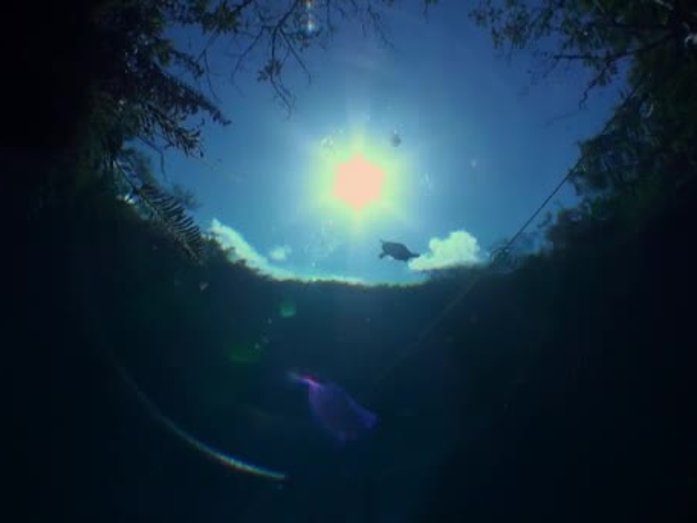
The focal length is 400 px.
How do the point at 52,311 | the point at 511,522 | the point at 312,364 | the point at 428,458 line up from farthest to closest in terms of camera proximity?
the point at 312,364 → the point at 428,458 → the point at 511,522 → the point at 52,311

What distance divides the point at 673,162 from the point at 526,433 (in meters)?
7.17

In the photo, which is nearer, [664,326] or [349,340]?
[664,326]

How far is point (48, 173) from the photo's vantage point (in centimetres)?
366

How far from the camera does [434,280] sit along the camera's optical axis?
14.5 metres

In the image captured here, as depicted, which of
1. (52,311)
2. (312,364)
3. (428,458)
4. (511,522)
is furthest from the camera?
(312,364)

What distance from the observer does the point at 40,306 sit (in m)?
8.34

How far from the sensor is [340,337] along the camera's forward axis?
1465 cm

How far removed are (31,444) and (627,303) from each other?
46.4 ft

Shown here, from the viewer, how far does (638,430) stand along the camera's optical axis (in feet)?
32.0

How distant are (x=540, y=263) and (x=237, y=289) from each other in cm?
955

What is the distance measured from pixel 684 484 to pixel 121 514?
39.8ft

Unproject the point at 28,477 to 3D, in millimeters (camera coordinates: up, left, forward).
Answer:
(-4492, 6659, 7914)

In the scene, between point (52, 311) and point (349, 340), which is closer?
point (52, 311)

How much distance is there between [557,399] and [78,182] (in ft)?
37.1

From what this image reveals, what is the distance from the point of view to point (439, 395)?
13.4 meters

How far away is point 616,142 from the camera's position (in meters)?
8.41

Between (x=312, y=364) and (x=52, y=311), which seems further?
(x=312, y=364)

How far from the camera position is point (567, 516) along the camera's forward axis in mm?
9687

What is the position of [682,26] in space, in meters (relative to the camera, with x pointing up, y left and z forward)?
(2.48, -3.52, 4.53)

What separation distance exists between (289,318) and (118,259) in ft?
21.0

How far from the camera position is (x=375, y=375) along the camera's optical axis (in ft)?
46.5

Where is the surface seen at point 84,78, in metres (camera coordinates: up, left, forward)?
(1.41, 2.04, 2.97)
